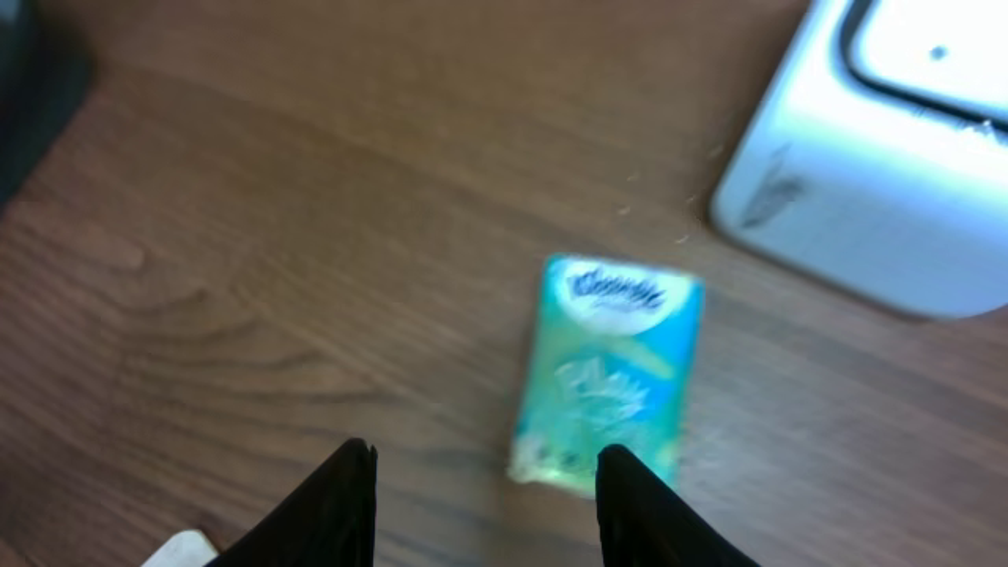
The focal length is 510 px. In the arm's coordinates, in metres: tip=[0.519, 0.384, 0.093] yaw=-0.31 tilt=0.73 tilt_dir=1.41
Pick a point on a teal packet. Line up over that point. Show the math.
Teal packet: pixel (621, 309)
Where the gripper would land: (533, 451)
Offset right in the image ≈ 0.031 m
Offset up in the image ≈ 0.047 m
Image right, in the arm's axes = (cos(yaw), sin(yaw)) = (cos(-0.31), sin(-0.31)) = (0.952, -0.305)
Image up, in the arm's axes = (-sin(yaw), cos(yaw)) = (0.305, 0.952)
Move = offset right × image right + offset up × image up = 0.031 × (0.952, -0.305) + 0.047 × (0.305, 0.952) = (0.044, 0.035) m
New position = tip + move = (0.519, 0.384) + (0.044, 0.035) = (0.563, 0.419) m
Length of the move = √(0.044² + 0.035²) = 0.056 m
Already lined up (within 0.02 m)? 0.056 ≥ 0.02, so no
